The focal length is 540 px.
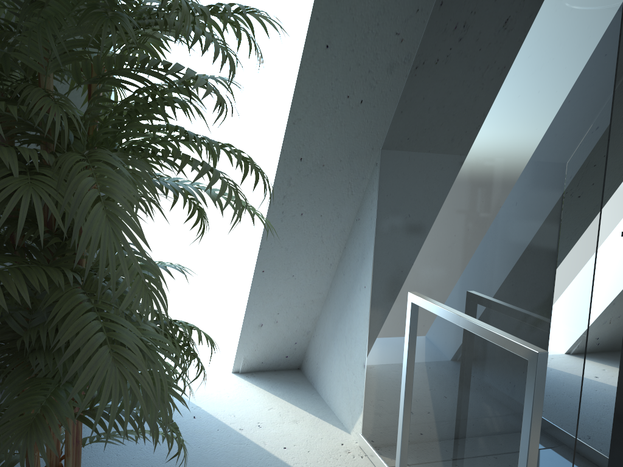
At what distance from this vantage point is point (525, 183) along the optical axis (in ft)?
4.78

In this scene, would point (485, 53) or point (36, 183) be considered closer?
point (36, 183)

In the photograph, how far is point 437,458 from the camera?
1855 millimetres

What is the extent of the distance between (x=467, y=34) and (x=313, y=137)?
2.45 ft

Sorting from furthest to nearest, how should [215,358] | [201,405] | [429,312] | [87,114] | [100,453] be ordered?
1. [215,358]
2. [201,405]
3. [100,453]
4. [429,312]
5. [87,114]

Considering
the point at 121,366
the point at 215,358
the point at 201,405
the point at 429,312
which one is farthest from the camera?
the point at 215,358

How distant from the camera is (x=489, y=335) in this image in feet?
4.55

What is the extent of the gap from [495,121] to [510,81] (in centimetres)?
12

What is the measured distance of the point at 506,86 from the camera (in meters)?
1.54

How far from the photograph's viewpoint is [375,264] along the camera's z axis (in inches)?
93.6

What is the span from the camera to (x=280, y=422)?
2.70 m

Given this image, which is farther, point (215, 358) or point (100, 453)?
point (215, 358)

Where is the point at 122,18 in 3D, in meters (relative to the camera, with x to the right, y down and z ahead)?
(-0.37, -0.42, 1.06)

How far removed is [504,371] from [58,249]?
1.21 meters

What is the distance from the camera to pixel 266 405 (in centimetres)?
289

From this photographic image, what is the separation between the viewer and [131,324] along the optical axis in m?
0.98

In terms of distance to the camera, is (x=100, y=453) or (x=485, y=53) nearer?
(x=485, y=53)

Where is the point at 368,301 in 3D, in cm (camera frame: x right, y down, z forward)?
(26, 31, 244)

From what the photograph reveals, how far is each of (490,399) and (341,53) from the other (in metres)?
1.30

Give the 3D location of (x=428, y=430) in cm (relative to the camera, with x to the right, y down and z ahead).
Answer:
(42, 70, 192)

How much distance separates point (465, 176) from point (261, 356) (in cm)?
197

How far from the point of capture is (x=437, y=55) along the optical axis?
191cm

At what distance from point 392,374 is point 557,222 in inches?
42.6
